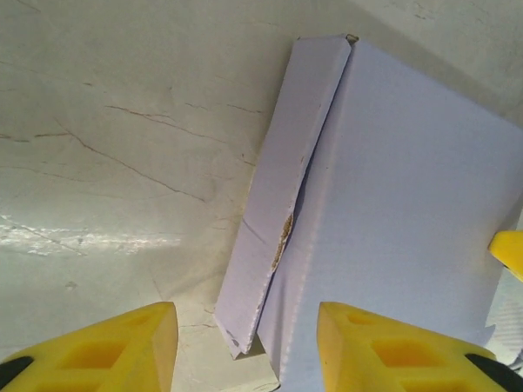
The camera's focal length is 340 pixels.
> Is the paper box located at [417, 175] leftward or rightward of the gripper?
The answer is right.
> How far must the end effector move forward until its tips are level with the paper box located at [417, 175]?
72 millimetres more.
